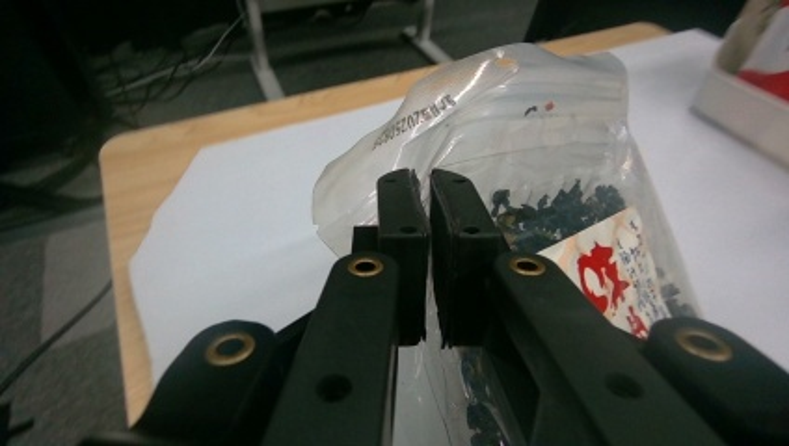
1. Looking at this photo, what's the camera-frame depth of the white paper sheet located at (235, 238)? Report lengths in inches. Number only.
11.5
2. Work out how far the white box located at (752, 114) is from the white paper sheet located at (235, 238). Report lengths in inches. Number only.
19.3
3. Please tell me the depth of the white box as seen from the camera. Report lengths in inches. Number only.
15.4
